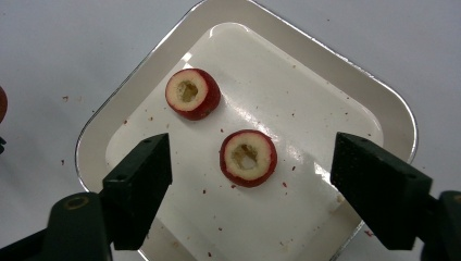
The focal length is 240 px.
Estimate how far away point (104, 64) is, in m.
0.175
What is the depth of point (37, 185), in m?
0.162
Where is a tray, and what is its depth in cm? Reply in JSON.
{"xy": [300, 95], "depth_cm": 14.4}
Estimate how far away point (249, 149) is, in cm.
12.4
